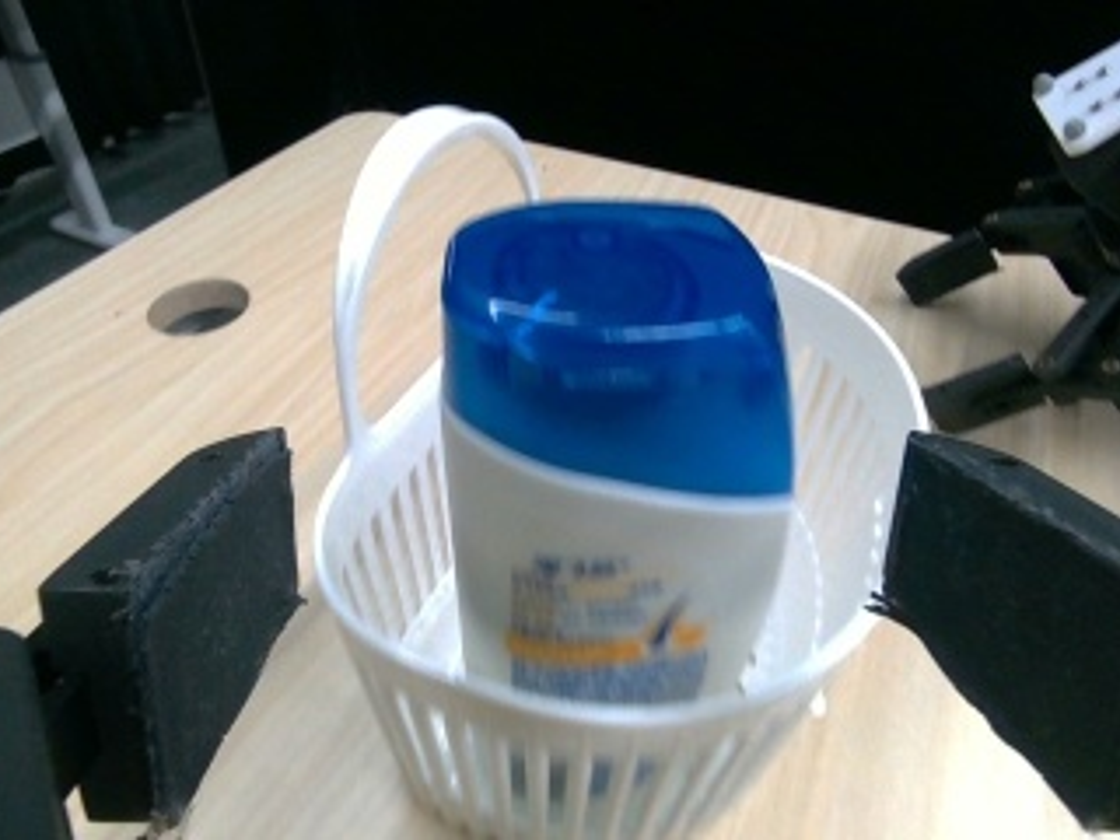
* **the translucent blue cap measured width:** 0.04 m
